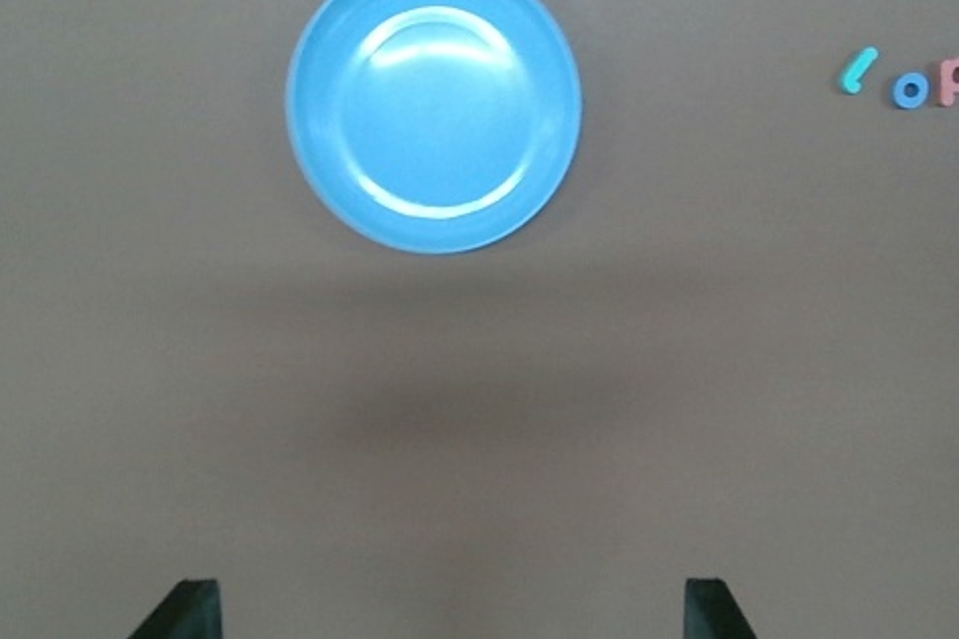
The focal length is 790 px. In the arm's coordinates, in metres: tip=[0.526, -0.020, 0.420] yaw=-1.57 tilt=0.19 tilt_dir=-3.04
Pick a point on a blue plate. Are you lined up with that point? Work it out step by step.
Blue plate: pixel (432, 82)
Spot straight below the gripper: (478, 229)
Offset right in the image ≈ -0.028 m
Offset up in the image ≈ 0.102 m
Image right, in the arm's axes = (cos(yaw), sin(yaw)) = (cos(-1.57), sin(-1.57)) = (0.001, -1.000)
Image up, in the arm's axes = (-sin(yaw), cos(yaw)) = (1.000, 0.001)
Move = offset right × image right + offset up × image up = -0.028 × (0.001, -1.000) + 0.102 × (1.000, 0.001) = (0.102, 0.028) m
Goal = tip + move = (0.526, -0.020) + (0.102, 0.028) = (0.628, 0.008) m
Length of the move = √(0.102² + 0.028²) = 0.106 m
Lined up (within 0.02 m)? 0.106 ≥ 0.02, so no
